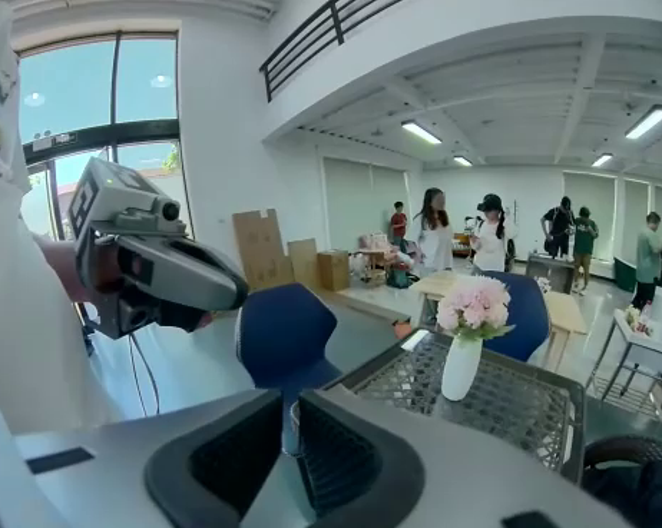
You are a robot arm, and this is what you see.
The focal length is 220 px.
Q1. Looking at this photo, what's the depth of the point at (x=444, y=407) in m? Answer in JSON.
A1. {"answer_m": 0.45}

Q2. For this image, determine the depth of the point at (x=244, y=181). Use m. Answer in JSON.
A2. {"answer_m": 3.05}

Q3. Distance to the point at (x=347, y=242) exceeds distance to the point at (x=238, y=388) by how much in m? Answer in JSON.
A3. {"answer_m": 3.30}

